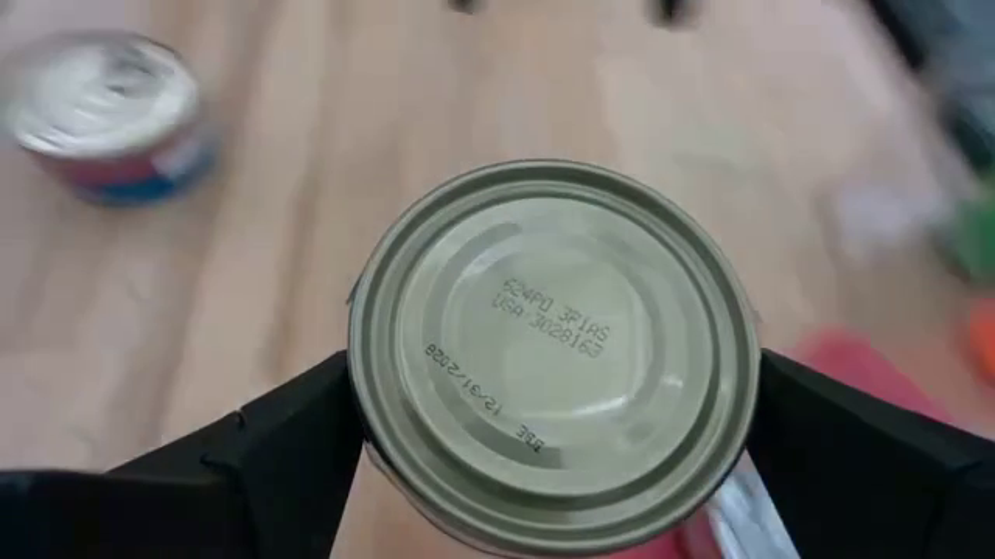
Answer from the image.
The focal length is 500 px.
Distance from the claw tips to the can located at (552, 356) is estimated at 2.1 centimetres.
